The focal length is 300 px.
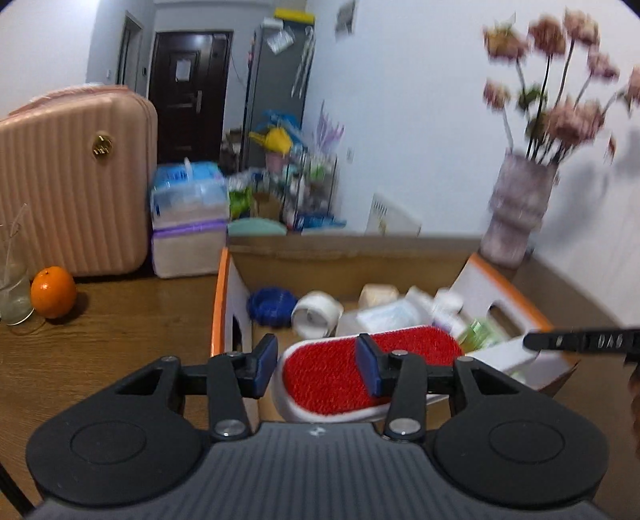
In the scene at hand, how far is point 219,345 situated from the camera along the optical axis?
0.182m

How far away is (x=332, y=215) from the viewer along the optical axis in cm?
201.0

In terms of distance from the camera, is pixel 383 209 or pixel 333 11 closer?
pixel 383 209

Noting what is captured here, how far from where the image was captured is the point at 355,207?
1711 millimetres

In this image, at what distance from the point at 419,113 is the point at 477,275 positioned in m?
1.015

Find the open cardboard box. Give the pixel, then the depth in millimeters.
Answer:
[224,280], 248 millimeters

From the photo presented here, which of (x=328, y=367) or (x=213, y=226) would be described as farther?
(x=213, y=226)

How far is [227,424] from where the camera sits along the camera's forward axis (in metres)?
0.061

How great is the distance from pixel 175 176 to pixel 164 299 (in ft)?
0.496

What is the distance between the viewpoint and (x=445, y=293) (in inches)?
14.95

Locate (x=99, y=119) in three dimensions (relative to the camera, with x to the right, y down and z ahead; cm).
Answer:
(-23.3, -15.6, 22.2)

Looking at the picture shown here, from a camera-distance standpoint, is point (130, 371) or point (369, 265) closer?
point (130, 371)

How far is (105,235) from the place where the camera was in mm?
287

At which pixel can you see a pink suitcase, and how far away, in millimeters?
(76,180), 240 millimeters

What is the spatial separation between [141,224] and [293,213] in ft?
5.656

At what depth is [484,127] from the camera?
2.603ft

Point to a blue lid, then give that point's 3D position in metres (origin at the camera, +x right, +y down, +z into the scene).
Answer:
(272, 306), at (-0.049, 0.041, 0.305)

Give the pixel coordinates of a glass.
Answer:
[12, 296]

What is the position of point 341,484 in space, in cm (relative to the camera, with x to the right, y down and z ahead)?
(0.4, 3.8, 4.3)

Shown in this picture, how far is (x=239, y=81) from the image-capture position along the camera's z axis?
3585 millimetres

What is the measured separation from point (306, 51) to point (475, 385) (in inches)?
117.98
